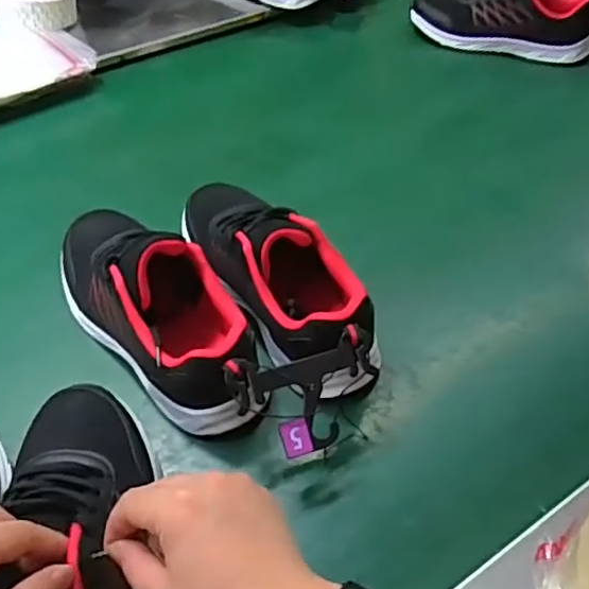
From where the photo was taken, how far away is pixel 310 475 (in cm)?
45.2

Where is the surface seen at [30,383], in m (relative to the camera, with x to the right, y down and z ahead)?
(-0.220, 0.074, 0.529)

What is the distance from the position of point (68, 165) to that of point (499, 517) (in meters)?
0.571

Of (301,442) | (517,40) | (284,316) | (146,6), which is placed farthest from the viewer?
(146,6)

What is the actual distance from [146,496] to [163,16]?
1.029 metres

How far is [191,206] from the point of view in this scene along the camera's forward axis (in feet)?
1.947

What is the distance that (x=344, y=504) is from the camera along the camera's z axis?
0.438 meters

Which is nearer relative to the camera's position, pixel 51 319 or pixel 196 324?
pixel 196 324

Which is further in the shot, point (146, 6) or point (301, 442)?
point (146, 6)

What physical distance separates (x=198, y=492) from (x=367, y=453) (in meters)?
0.197

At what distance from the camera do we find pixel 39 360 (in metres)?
0.545

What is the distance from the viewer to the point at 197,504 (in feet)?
0.962

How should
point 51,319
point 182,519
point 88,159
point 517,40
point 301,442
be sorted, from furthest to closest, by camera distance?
point 517,40
point 88,159
point 51,319
point 301,442
point 182,519

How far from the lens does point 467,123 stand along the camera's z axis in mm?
759

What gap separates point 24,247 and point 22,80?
277 mm

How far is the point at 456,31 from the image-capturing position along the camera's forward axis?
2.897 ft

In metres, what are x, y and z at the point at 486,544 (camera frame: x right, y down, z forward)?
(0.121, 0.158, 0.402)

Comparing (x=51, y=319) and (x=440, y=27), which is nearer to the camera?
(x=51, y=319)

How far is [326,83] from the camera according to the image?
2.736 feet

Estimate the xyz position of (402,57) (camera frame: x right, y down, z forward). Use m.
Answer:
(0.146, -0.319, 0.857)

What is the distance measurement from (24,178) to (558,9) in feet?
2.249

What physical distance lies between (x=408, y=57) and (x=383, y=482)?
0.611 meters

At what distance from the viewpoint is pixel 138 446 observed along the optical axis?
0.436 m
